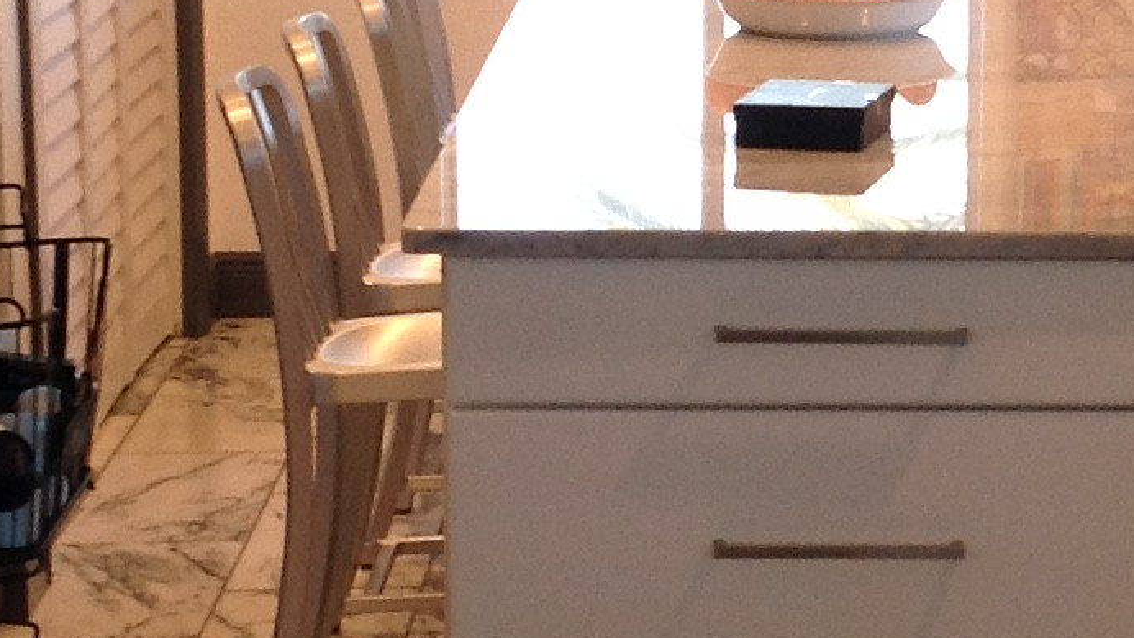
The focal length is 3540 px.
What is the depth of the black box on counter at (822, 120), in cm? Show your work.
Edges: (732, 113), (890, 118)
Actual span ~ 17.6 cm
Apparent span = sqrt((890 - 732)**2 + (118 - 113)**2) = 158 px
Depth = focal length * actual span / apparent span = 3540 * 17.6 / 158 = 394.3 cm
